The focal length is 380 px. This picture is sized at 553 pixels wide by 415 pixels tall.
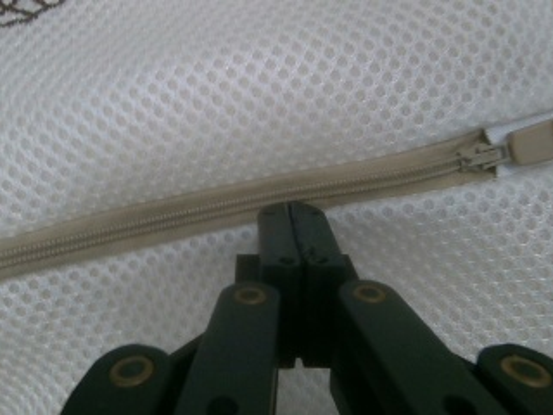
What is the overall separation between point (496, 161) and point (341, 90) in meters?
0.04

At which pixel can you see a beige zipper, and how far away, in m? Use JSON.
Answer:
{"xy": [149, 218], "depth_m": 0.107}

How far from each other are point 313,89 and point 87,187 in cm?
7.0

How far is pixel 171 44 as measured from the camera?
0.337 feet

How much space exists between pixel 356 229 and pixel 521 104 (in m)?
0.05

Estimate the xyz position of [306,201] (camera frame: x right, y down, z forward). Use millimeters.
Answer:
(8, -2, 108)

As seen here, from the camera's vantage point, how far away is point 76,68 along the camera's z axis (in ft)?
0.34

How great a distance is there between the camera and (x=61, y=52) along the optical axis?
0.11 metres

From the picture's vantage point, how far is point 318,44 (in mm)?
101

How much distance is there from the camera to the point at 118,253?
108 millimetres

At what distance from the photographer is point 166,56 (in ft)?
0.33

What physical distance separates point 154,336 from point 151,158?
53 millimetres

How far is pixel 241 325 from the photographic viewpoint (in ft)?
0.20

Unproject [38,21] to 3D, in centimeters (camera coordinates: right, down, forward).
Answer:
(-7.8, -6.1, 11.7)

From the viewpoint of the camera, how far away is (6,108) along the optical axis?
106 mm
